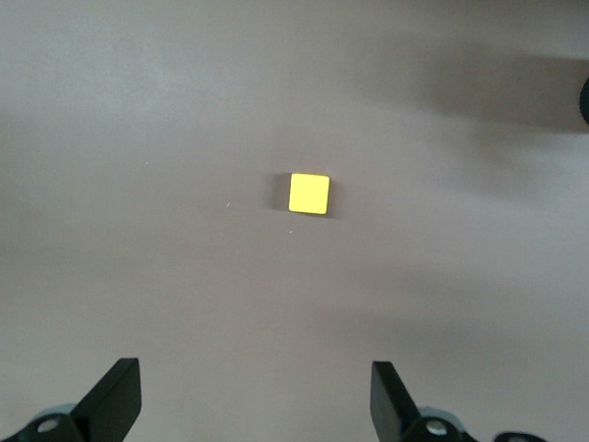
Is the camera closer to the spot at pixel (310, 46) than to the spot at pixel (137, 375)? Answer: No
If I drew a straight line from the spot at pixel (2, 186) to the spot at pixel (310, 46), how long would it be in mm? Answer: 492
Does the gap between the lens and the spot at pixel (329, 428) exceed 960 mm? Answer: No
I need to know: is the spot at pixel (2, 186) over 1000 mm from the camera? Answer: No
